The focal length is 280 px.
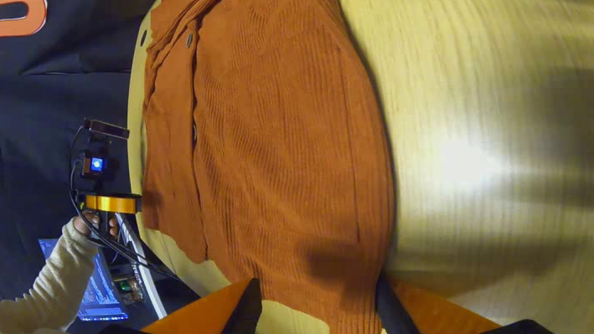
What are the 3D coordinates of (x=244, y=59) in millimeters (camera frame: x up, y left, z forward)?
(101, 45, 203)

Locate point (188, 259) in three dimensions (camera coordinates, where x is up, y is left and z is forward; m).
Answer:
(-0.157, 0.166, 0.361)

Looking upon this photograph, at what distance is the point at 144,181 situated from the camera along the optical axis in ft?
1.484

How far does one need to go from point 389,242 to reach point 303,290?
7.6cm

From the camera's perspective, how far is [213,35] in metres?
0.243

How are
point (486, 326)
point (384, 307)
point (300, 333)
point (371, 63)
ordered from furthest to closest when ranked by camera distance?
point (300, 333), point (371, 63), point (384, 307), point (486, 326)

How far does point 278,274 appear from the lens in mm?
182

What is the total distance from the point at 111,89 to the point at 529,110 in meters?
1.140

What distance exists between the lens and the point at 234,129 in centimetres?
21.4

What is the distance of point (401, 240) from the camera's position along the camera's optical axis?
0.426 ft

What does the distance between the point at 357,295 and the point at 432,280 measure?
0.043 meters

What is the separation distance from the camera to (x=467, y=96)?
10.0 centimetres

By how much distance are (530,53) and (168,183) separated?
412 mm

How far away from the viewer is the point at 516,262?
0.085 metres

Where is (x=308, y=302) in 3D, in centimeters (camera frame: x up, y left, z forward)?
(-10.8, -0.6, 16.7)

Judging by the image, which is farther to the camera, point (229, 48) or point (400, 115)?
point (229, 48)

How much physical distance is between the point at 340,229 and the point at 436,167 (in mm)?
65

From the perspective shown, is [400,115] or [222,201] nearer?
[400,115]

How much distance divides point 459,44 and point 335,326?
7.43 inches

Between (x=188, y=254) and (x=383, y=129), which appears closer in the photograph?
(x=383, y=129)

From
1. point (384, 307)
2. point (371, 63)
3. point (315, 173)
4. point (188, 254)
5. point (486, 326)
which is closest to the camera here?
point (486, 326)

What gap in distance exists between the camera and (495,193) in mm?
94

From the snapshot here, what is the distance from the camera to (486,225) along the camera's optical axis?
0.319 ft
